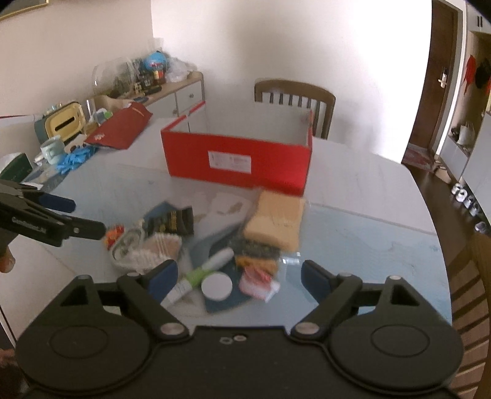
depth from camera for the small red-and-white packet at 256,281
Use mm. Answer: About 263 mm from the camera.
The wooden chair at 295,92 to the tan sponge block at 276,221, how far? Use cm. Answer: Estimated: 101.8 cm.
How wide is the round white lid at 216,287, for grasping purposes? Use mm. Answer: 40 mm, roughly.
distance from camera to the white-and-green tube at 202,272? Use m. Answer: 0.282 m from the camera.
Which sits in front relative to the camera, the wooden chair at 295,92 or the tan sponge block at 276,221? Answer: The tan sponge block is closer to the camera.
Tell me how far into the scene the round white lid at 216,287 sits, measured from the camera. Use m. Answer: It's about 0.272 m away.
